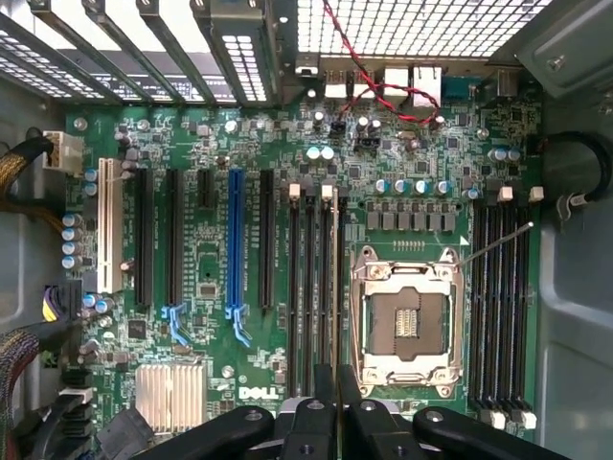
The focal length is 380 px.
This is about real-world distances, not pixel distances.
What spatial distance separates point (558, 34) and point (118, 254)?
10.93 inches

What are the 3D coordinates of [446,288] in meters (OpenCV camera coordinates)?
(0.095, 0.037, 0.254)

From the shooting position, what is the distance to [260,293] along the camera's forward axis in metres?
0.250

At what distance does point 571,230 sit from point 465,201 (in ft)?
0.217

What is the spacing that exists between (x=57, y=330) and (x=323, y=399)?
0.162 m

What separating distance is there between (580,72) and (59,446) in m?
0.371

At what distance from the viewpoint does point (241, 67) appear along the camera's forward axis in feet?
0.624

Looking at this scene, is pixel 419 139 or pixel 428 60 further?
pixel 419 139

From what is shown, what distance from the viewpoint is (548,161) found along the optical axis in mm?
253

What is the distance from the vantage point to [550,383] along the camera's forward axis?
0.816ft

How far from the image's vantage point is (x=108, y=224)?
241 mm

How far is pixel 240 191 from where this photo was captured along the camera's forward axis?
0.248m

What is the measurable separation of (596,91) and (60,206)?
32.6 cm

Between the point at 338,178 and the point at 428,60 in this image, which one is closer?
the point at 428,60

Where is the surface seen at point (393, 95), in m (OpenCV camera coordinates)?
(0.053, -0.085, 0.229)

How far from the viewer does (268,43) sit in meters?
0.169

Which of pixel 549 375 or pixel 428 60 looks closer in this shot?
pixel 428 60

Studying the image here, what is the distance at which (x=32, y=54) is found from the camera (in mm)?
179

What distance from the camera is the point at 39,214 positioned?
0.234m

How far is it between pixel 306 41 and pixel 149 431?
23.6 centimetres

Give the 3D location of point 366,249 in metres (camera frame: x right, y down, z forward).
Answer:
(0.041, 0.010, 0.257)
